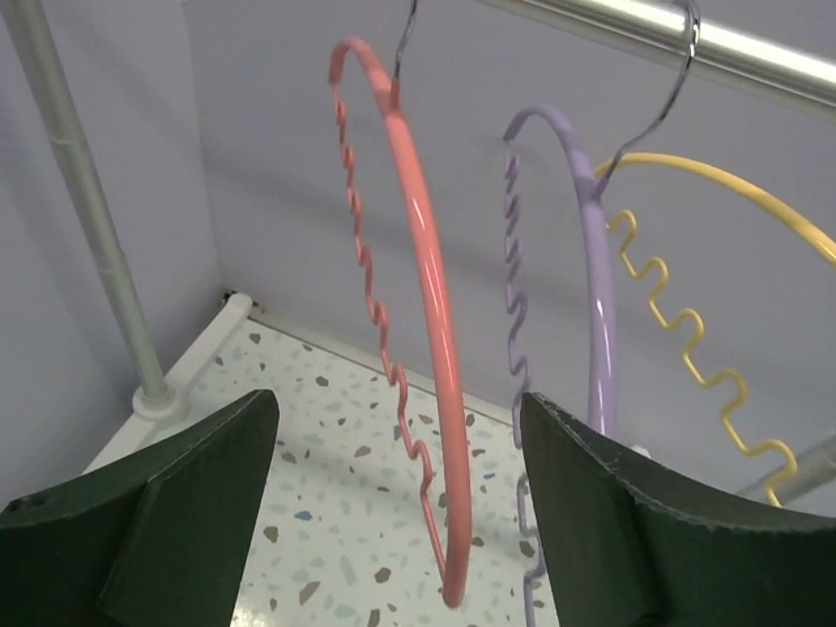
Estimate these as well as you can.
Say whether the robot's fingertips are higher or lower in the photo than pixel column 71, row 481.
higher
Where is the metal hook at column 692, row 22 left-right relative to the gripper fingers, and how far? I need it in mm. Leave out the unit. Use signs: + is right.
108
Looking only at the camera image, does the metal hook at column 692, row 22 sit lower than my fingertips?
no
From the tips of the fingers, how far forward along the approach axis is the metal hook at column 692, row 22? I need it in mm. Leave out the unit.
124
